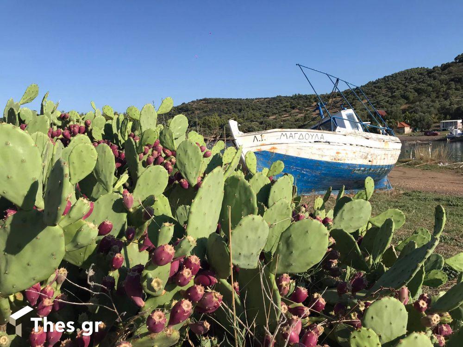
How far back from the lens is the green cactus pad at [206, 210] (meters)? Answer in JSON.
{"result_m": 1.576}
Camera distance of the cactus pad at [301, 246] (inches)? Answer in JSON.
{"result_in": 61.1}
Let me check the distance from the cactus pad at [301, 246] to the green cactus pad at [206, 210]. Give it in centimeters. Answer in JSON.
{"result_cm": 31.4}
